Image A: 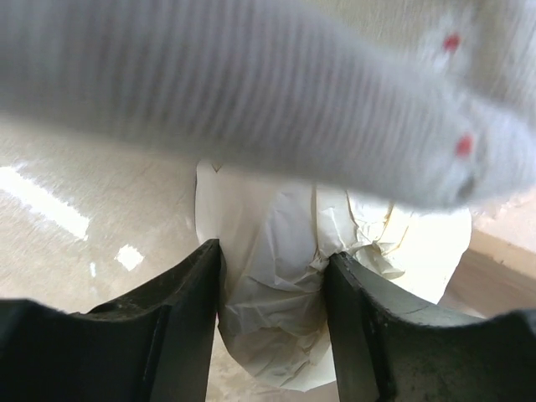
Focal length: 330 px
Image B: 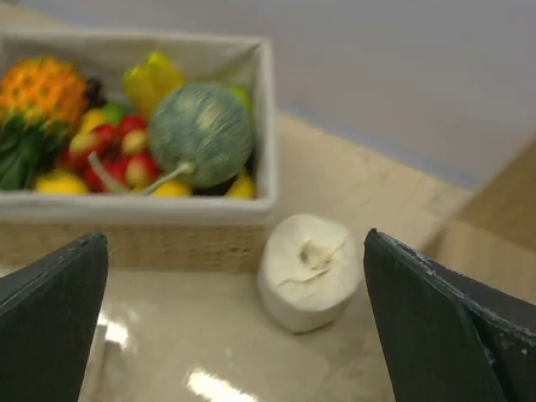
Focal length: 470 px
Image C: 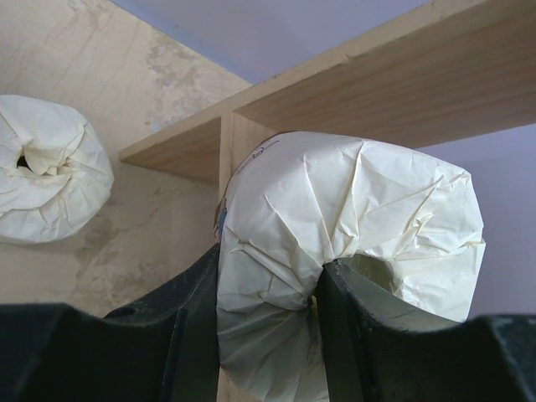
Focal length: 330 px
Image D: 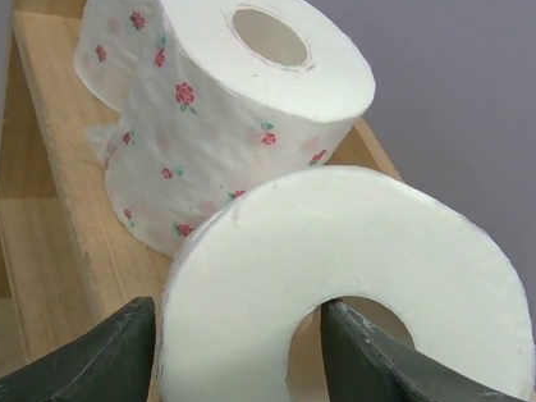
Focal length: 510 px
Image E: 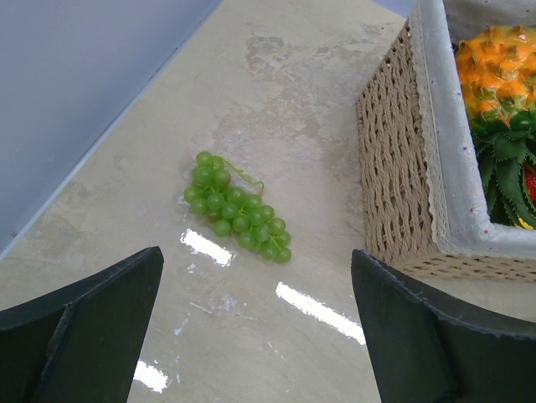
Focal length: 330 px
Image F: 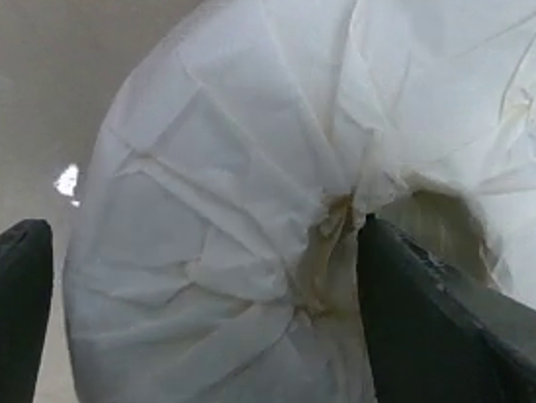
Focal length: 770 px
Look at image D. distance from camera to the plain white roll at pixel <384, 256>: 0.13 m.
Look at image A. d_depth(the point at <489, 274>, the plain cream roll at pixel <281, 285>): 0.10 m.
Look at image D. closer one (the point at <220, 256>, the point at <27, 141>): The point at <220, 256>.
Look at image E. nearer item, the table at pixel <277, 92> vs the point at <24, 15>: The point at <24, 15>.
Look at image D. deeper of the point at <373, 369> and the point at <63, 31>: The point at <63, 31>.
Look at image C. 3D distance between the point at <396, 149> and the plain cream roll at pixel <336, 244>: 0.04 m.
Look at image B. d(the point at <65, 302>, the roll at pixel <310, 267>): 0.43 m.
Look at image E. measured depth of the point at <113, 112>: 0.42 m.
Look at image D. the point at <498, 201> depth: 0.42 m.
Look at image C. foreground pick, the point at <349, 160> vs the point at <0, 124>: The point at <349, 160>.
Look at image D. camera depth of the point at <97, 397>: 0.09 m.
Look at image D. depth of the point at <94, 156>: 0.28 m.
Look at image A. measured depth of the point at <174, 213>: 0.21 m.
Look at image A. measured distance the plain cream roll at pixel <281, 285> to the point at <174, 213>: 0.11 m.
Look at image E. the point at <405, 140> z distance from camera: 0.32 m.
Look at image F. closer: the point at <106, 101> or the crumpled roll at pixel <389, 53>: The crumpled roll at pixel <389, 53>.
